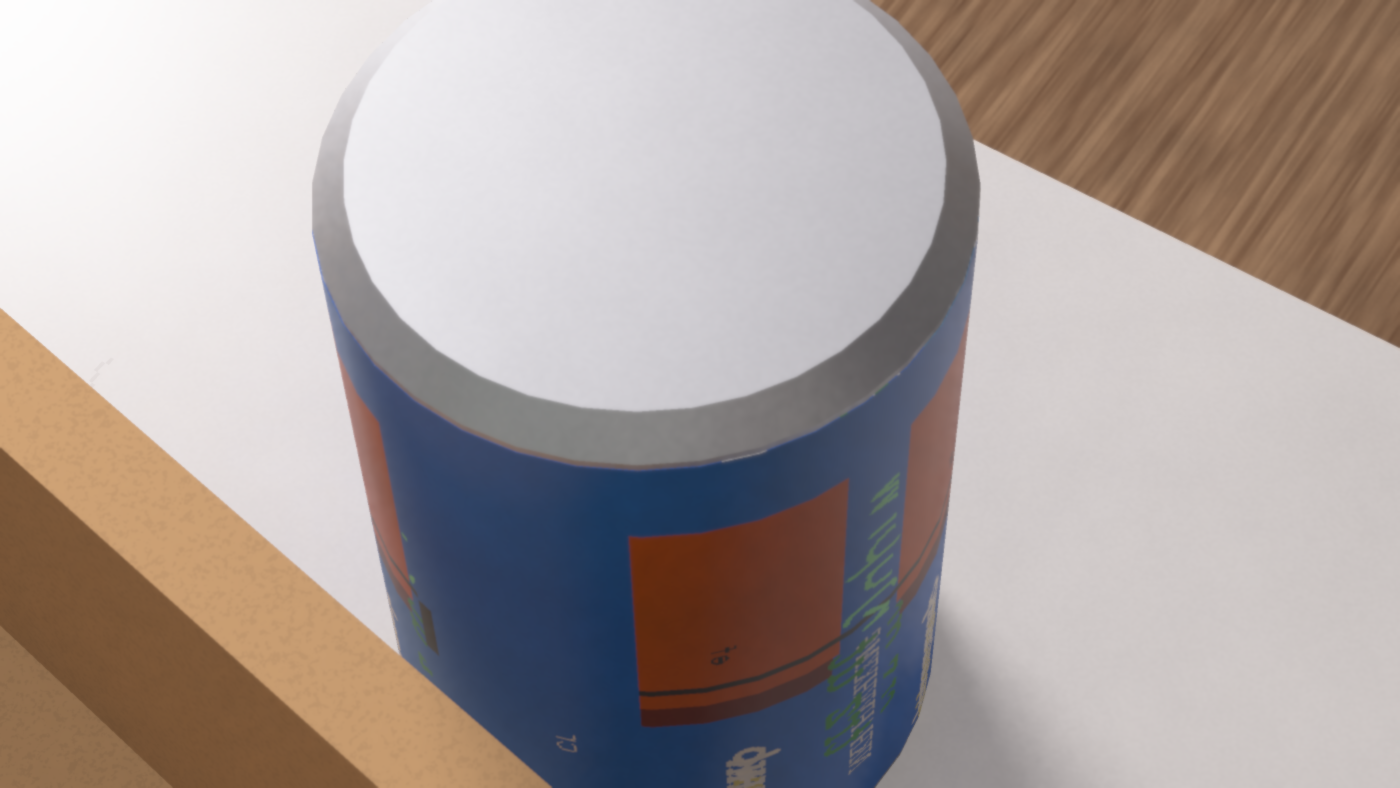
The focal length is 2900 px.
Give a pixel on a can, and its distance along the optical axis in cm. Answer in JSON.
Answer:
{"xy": [657, 374], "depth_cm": 30.1}

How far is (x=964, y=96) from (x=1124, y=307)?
0.829 metres

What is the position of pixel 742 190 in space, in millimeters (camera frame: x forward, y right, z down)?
(315, 5, -22)

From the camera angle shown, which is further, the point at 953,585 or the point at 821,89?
the point at 953,585

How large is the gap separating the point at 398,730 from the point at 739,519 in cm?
4.5

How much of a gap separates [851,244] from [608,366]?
1.19 inches

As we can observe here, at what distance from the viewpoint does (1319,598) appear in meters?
0.411

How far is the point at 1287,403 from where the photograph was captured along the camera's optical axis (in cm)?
43.0

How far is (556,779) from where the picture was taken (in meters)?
0.365

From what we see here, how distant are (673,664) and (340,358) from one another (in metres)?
0.052

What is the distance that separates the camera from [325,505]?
1.386 feet

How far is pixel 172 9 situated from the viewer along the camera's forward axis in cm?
47.7

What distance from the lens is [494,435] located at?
302 millimetres

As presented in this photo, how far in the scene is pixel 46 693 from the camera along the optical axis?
0.402 metres

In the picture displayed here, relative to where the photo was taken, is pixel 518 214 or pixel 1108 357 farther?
pixel 1108 357

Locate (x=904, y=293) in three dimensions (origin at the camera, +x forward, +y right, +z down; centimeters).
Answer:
(30.7, 2.2, -1.1)

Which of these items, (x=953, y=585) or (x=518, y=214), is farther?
(x=953, y=585)

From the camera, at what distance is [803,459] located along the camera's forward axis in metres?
0.306
